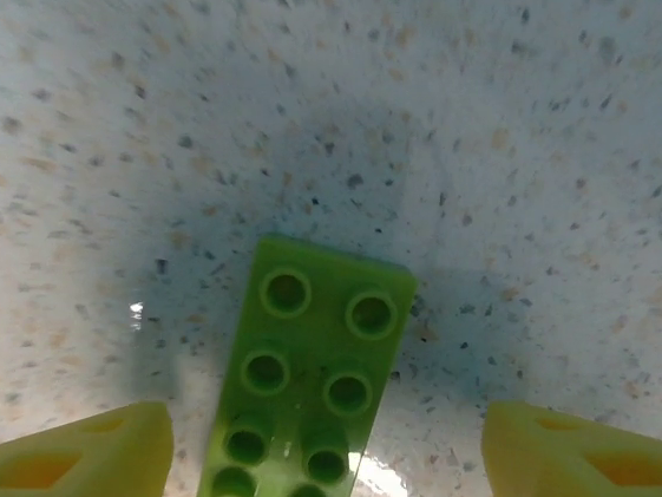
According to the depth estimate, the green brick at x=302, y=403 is 9.1 centimetres from the camera.
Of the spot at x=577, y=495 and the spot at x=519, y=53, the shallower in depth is the spot at x=577, y=495.
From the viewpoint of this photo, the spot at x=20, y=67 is 9.0 centimetres away.
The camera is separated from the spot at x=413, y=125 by 9.2 centimetres.
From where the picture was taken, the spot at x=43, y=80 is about 9.0 centimetres away.
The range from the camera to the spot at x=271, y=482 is 9.5 centimetres.
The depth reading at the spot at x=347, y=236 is 9.6 centimetres.
